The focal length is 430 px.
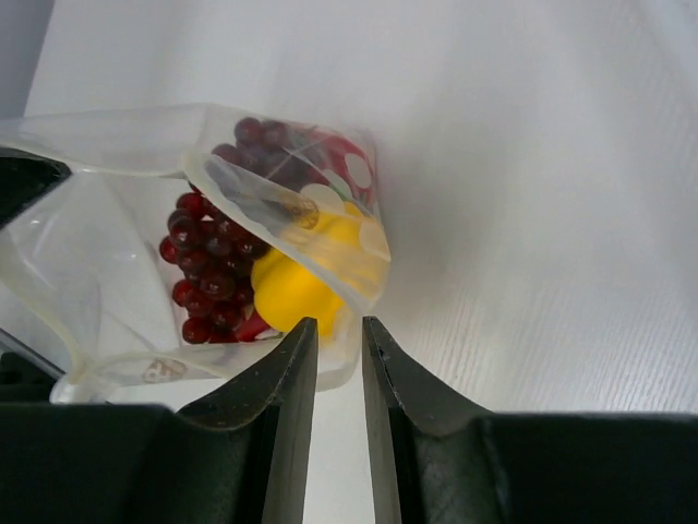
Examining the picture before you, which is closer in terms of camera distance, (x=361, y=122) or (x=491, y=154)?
(x=491, y=154)

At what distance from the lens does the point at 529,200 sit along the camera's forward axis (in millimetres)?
321

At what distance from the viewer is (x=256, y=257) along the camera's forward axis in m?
0.29

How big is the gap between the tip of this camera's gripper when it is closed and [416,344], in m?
0.21

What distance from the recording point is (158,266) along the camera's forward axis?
467 millimetres

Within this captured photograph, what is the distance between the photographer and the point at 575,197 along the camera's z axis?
0.31 metres

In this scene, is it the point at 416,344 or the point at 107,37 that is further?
the point at 107,37

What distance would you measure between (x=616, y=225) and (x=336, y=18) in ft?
1.02

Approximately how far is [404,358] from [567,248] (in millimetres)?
251

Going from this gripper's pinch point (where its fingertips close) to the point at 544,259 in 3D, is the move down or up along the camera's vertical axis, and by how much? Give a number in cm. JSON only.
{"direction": "up", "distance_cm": 2.5}

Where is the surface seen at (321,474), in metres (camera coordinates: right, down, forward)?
(-0.024, 0.180, 0.367)

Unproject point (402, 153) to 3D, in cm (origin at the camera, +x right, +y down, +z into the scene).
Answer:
(4.6, -9.6, 36.7)

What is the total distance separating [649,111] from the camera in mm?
294

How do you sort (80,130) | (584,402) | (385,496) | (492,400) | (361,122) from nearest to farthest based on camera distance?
(385,496) < (584,402) < (492,400) < (361,122) < (80,130)

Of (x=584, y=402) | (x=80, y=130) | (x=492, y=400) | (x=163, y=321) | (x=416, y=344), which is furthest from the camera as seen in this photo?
(x=80, y=130)

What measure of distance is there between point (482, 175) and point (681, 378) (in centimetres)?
19.1

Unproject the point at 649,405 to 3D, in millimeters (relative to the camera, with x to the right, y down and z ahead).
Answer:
(197, 91, 276)

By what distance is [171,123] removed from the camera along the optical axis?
1.581 ft

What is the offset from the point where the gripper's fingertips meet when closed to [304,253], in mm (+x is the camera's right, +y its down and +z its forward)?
(-20, -27, 84)

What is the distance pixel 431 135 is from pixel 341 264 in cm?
16.7

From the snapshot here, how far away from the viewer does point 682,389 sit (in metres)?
0.27

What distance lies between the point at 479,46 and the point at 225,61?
0.890ft

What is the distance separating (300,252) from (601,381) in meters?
0.22

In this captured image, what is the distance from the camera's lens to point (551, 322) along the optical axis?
12.03 inches

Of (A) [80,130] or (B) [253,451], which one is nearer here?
(B) [253,451]

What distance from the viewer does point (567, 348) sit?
11.79 inches

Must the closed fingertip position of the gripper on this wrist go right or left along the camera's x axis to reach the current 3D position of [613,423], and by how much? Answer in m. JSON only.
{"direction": "right", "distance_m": 0.025}
